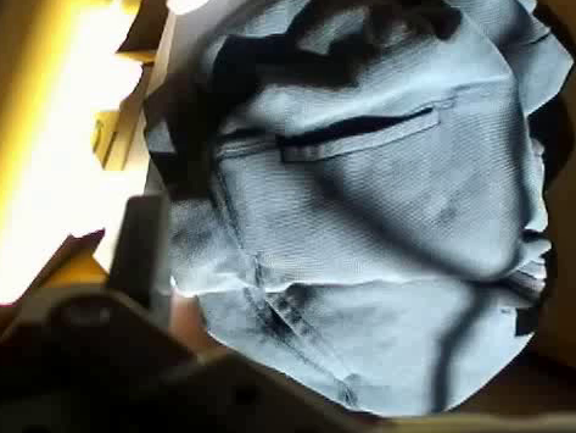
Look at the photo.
Which has the larger depth value, point x=554, y=351 or the hoodie located at x=380, y=190? Format: JSON
Answer:
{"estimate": "point x=554, y=351"}
Which has the larger depth value, point x=217, y=393 or point x=402, y=312? Format: JSON
Answer:
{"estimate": "point x=402, y=312"}
Roughly how far is point x=274, y=72 from the hoodie located at x=380, y=190 in the actual scene (cm)? Format: JSON
Answer:
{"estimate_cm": 11.7}
I'd like the distance from the camera to point x=223, y=96. [cm] Format: JSON
Answer:
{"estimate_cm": 63.5}
